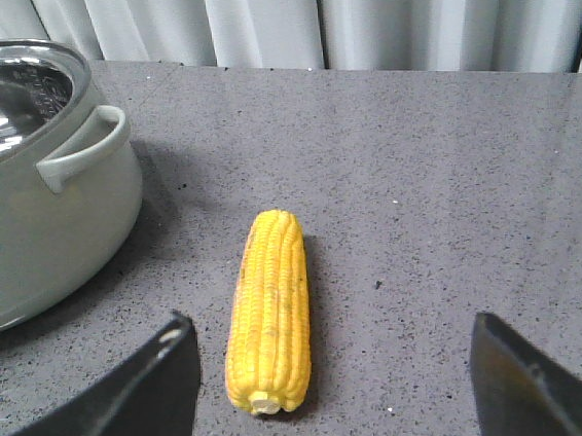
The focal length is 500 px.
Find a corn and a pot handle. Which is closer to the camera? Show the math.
Corn: at (268, 352), depth ~ 28.7 cm
Pot handle: at (69, 160), depth ~ 31.7 cm
Compare the depths: 28.7 < 31.7
Answer: corn
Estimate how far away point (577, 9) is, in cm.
55.8
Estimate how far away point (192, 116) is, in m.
0.588
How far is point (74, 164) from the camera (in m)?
0.320
